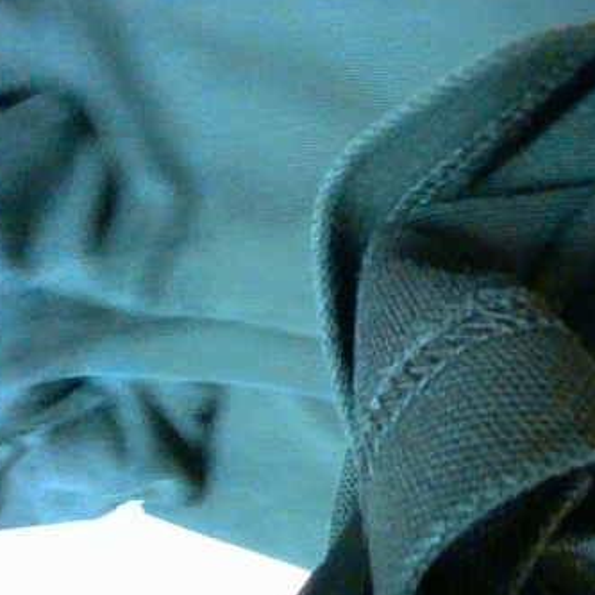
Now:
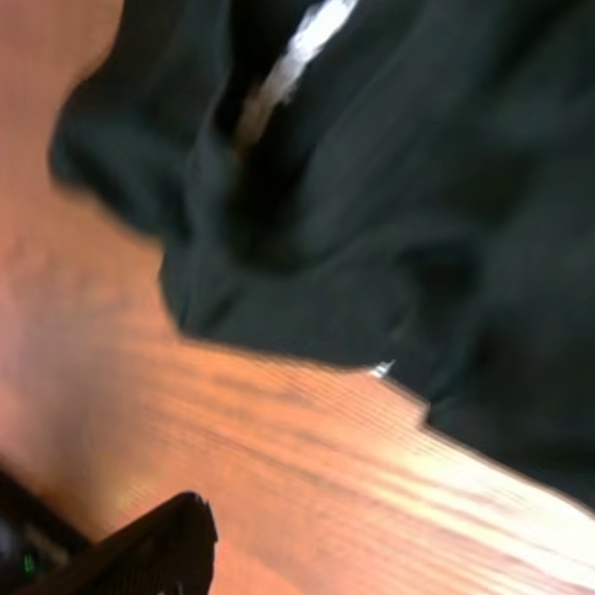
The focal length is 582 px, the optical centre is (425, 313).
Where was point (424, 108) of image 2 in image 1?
out of view
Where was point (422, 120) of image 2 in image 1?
out of view
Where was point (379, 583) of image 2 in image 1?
out of view
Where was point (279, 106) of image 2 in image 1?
out of view
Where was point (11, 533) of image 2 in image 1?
out of view
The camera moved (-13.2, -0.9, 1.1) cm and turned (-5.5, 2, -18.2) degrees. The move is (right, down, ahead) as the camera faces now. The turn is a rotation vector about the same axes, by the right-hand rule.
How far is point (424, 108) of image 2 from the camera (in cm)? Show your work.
Match in image 1: out of view, so can't triangulate
Estimated depth: about 16.3 cm
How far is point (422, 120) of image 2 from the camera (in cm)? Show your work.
Match in image 1: out of view, so can't triangulate
Estimated depth: about 16.4 cm
